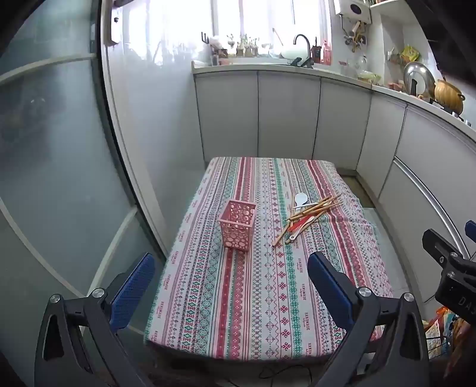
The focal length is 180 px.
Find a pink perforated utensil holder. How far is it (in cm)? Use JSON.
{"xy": [237, 227], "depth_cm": 39.6}
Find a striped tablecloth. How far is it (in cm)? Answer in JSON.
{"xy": [262, 292], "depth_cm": 35.8}
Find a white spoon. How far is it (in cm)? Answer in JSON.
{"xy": [301, 199], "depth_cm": 59.3}
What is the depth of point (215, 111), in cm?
109.7
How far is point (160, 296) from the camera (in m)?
0.346
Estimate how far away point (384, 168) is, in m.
0.822
